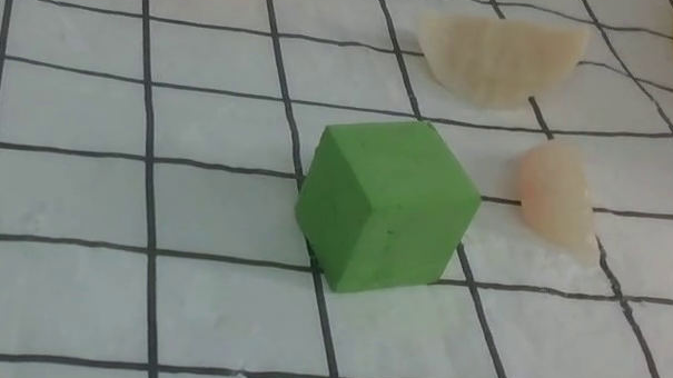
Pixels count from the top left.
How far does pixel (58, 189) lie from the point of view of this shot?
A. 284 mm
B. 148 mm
A. 284 mm
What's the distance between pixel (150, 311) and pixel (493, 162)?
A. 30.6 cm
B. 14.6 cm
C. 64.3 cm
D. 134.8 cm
B. 14.6 cm
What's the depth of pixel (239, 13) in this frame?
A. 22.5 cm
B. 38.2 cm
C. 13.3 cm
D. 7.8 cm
B. 38.2 cm
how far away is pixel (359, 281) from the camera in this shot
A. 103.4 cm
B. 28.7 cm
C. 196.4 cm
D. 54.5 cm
B. 28.7 cm
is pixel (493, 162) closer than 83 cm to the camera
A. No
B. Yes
B. Yes
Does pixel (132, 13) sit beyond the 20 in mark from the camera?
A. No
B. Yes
A. No
